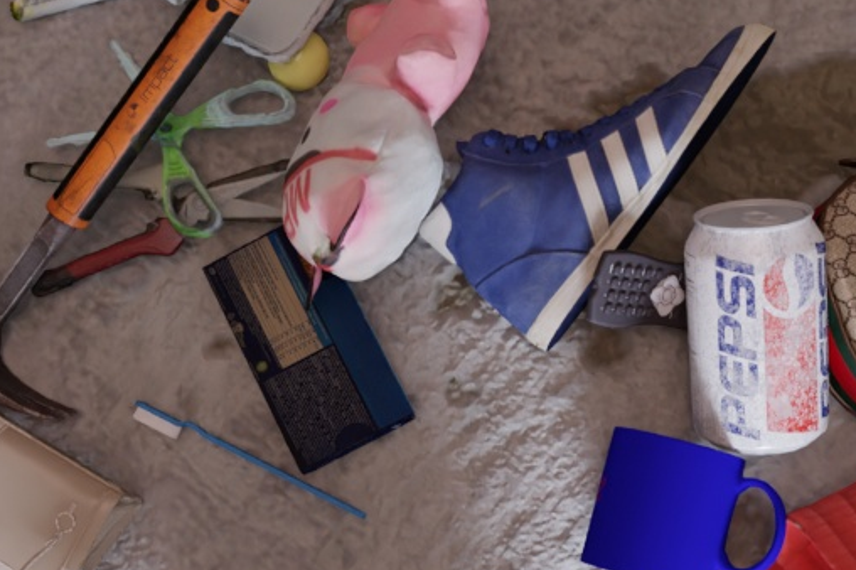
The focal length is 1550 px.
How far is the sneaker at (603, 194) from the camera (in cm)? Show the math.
Edge pixels: (767, 26), (531, 345)
True size across the line of sight ≈ 24.3 cm
Size in pixels = √((767 - 531)² + (345 - 26)²) = 397 px
Distance from the camera = focal length · true size / size in pixels = 1550 · 24.3 / 397 = 94.9 cm
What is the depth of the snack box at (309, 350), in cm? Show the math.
Edge pixels: (255, 239), (359, 448)
True size across the line of sight ≈ 14.9 cm
Size in pixels = √((359 - 255)² + (448 - 239)²) = 233 px
Distance from the camera = focal length · true size / size in pixels = 1550 · 14.9 / 233 = 99.1 cm
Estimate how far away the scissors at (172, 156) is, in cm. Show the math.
Edge pixels: (49, 145), (295, 100)
True size across the line of sight ≈ 16.3 cm
Size in pixels = √((295 - 49)² + (145 - 100)²) = 250 px
Distance from the camera = focal length · true size / size in pixels = 1550 · 16.3 / 250 = 101.1 cm
